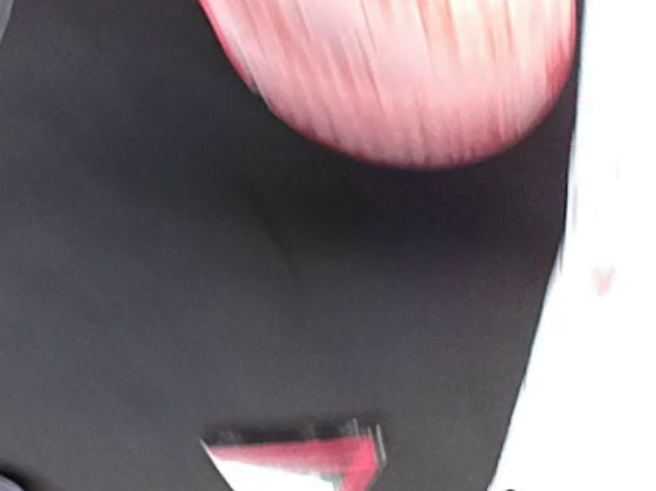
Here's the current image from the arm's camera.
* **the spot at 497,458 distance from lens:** 0.21 meters
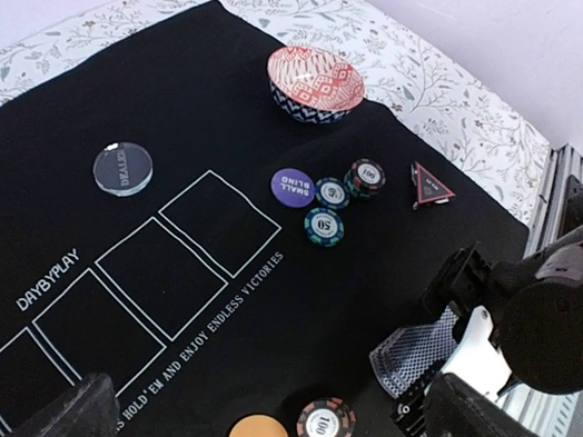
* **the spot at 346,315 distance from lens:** 0.34 meters
